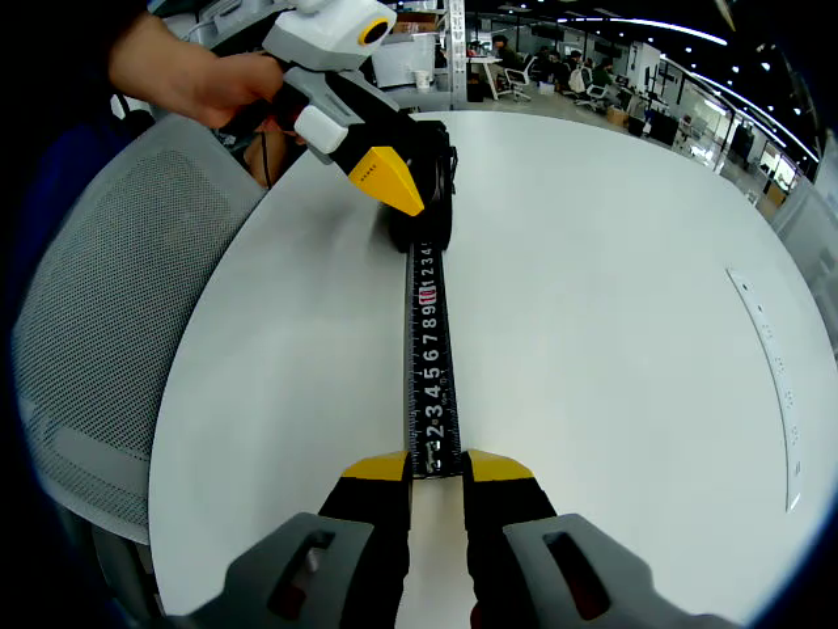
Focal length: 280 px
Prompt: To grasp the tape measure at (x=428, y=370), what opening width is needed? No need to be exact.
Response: about 2 centimeters

